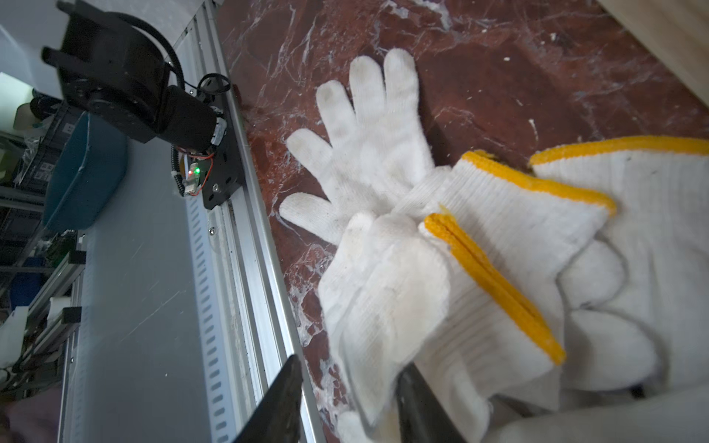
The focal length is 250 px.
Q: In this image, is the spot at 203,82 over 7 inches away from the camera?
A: Yes.
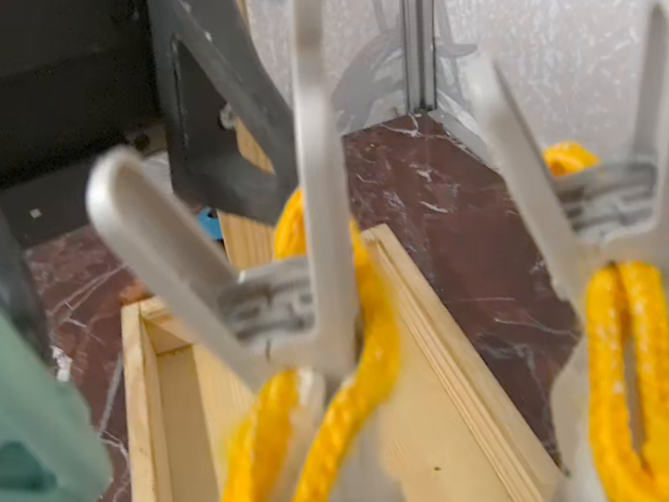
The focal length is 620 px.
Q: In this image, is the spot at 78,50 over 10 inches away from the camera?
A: No.
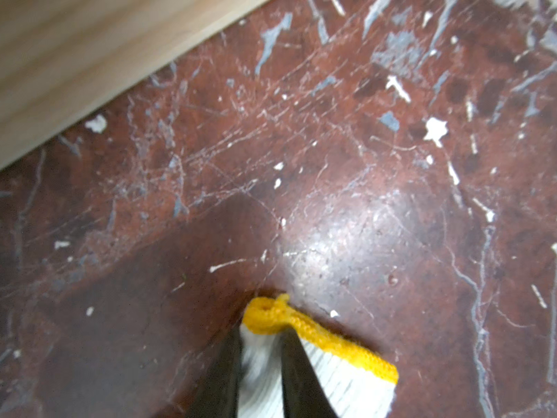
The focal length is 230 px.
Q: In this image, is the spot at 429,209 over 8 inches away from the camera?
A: No.
